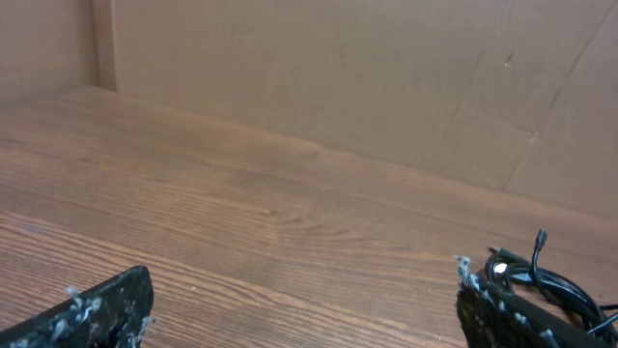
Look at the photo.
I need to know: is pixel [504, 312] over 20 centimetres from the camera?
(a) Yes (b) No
(b) No
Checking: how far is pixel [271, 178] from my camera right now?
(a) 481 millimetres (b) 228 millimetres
(a) 481 millimetres
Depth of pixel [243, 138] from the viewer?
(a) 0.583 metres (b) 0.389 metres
(a) 0.583 metres
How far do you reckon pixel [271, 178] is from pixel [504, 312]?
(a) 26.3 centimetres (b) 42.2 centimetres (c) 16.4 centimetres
(b) 42.2 centimetres
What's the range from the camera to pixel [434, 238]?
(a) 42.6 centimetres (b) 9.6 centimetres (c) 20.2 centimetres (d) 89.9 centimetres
(a) 42.6 centimetres
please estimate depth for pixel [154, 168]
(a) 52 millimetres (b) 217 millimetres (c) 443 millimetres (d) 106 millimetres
(c) 443 millimetres
